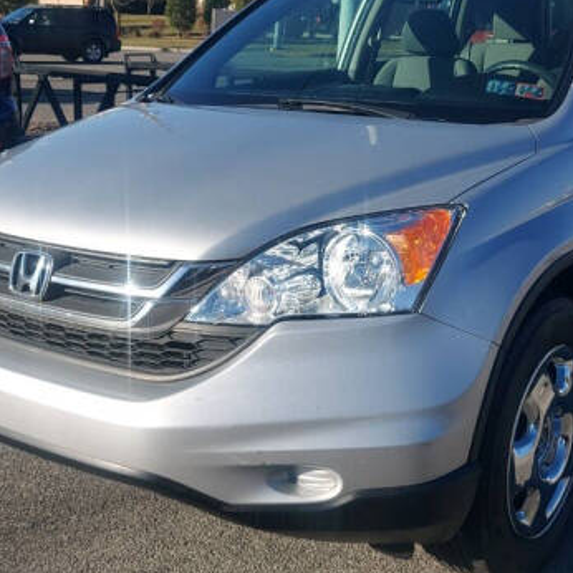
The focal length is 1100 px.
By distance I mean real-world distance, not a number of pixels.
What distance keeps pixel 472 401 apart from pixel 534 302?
39cm

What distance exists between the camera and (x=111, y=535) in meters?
3.36

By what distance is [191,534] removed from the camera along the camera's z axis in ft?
11.1

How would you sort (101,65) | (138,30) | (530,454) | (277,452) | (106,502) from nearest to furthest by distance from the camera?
(277,452), (530,454), (106,502), (101,65), (138,30)

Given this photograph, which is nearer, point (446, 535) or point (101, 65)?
point (446, 535)

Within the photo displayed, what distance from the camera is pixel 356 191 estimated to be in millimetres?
2752

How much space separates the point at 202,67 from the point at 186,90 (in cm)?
23

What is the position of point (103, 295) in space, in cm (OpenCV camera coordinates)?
(-45, 2, 272)

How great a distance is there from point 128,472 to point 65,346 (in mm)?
381

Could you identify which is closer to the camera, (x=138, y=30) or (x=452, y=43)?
(x=452, y=43)

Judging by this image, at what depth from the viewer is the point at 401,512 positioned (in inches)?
101

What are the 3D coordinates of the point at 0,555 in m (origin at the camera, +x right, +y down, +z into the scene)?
(-0.82, 0.77, 3.24)

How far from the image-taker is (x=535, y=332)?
2842 millimetres

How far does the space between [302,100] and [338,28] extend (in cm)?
73

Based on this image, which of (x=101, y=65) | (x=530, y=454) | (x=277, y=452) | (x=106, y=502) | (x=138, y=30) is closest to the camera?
(x=277, y=452)

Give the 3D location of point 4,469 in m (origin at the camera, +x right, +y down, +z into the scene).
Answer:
(-0.95, 0.62, 3.81)

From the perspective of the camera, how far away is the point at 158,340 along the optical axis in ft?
8.70

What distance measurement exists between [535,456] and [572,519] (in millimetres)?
558

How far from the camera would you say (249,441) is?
2537mm

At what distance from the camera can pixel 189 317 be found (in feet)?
8.57

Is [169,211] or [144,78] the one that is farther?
[144,78]

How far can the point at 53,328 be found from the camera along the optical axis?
2.83 meters

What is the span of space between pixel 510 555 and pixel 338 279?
94 centimetres
